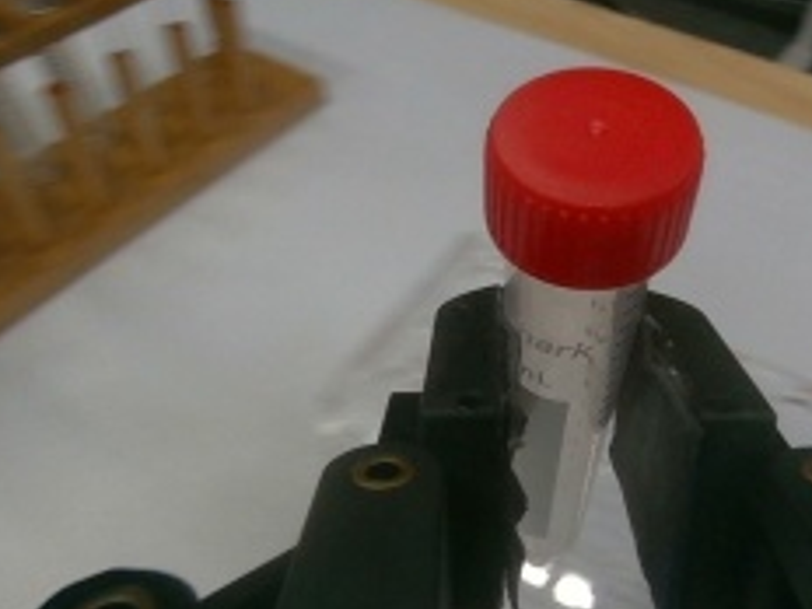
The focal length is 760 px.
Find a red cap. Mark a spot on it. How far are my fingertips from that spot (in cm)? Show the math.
Where the fingertips would meet: at (549, 358), depth ≈ 11.2 cm
Red cap: at (596, 131), depth ≈ 5.8 cm
Ahead = object depth − fingertip depth = 5.8 − 11.2 = -5.4 cm
Right of the fingertips ≈ -0.1 cm
Down from the fingertips ≈ -2.0 cm
Total distance = √(ahead² + right² + down²) = √((-5.4)² + (-0.1)² + (-2.0)²) = 5.8 cm
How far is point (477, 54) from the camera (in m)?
0.45
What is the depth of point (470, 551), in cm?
7.7
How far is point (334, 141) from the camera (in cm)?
39.1
